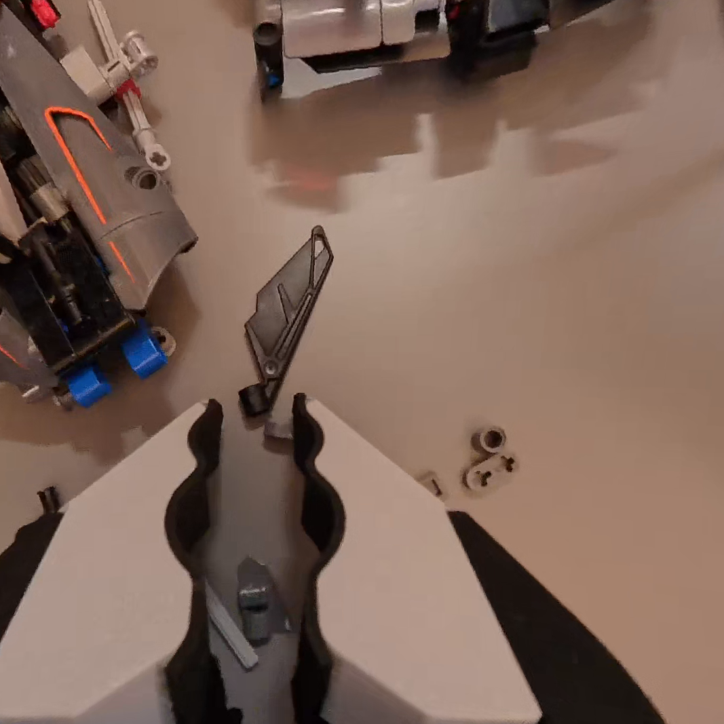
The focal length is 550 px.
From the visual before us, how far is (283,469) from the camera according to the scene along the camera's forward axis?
0.156 meters

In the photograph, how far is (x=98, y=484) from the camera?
0.294 feet

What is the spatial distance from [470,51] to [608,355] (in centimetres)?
8.9

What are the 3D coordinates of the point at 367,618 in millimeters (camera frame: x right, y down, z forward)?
(0, 36, 71)

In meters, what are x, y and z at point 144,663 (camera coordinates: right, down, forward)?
(-0.027, 0.037, 0.059)

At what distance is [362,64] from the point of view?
0.527ft

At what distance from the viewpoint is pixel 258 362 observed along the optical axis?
6.26 inches

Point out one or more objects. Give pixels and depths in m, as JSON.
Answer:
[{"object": "table", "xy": [593, 298], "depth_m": 0.177}]

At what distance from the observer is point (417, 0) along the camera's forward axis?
0.155 meters

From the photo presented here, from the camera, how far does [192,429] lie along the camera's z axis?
112mm

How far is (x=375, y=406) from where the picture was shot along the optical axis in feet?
0.535

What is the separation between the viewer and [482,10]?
0.157 metres
